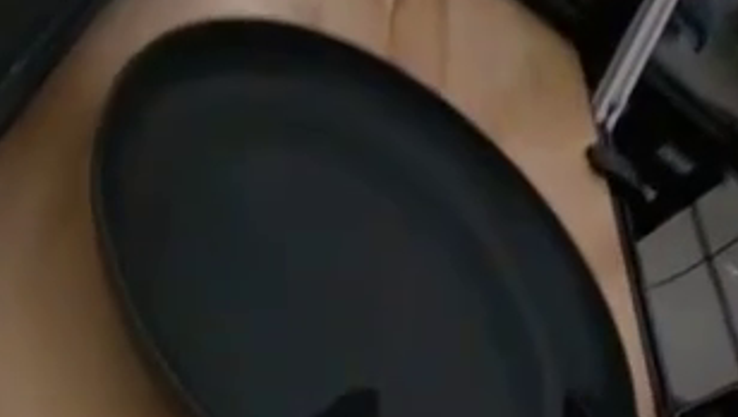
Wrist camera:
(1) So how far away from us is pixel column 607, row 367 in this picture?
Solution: 348 mm
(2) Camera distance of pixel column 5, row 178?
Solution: 253 mm
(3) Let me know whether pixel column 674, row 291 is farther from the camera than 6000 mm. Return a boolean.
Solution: False
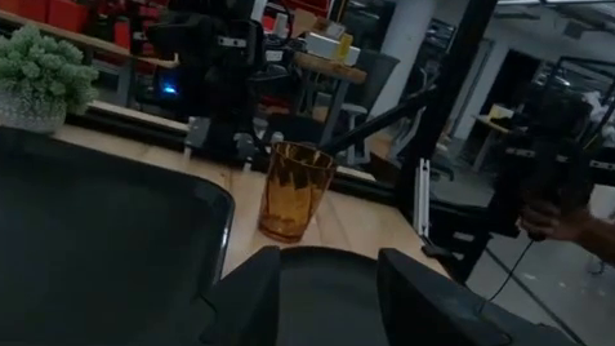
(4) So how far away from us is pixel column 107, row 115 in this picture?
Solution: 756 mm
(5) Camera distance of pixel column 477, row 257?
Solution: 877 mm
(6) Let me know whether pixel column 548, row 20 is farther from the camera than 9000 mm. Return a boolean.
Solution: False
